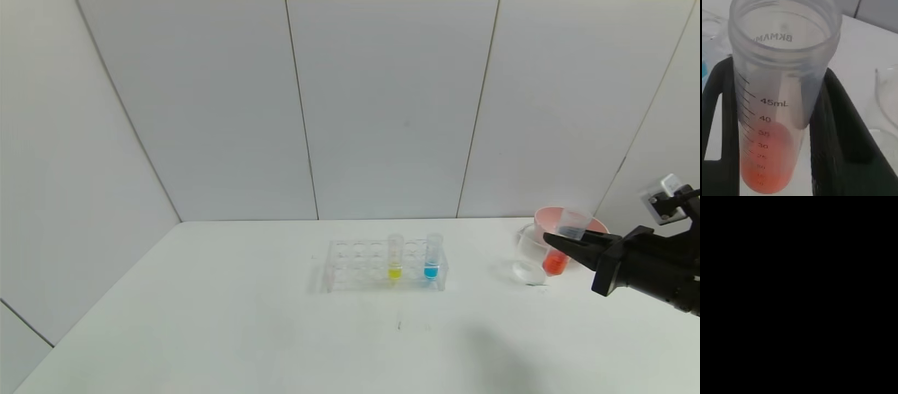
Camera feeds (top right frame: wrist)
Need to know if the red tube near <782, 91> is further from the camera than pixel <771, 179>. True or false?
False
If I drew a straight line from pixel <784, 162> to the red tube near <782, 91>, how long would it be? Tell me briefly.
roughly 4.5 centimetres
Distance of pixel <860, 32> relative to pixel <793, 83>? Tell me briefly.
Around 38.7 centimetres, point to point.
